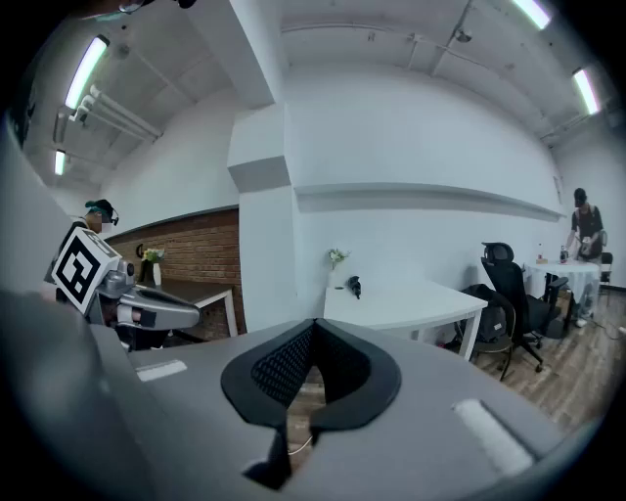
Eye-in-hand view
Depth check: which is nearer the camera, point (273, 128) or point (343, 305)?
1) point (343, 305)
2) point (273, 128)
1
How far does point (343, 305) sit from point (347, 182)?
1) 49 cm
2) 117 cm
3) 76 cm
3
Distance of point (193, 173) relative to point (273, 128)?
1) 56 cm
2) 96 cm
2
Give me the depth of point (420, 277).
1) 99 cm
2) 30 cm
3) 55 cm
1
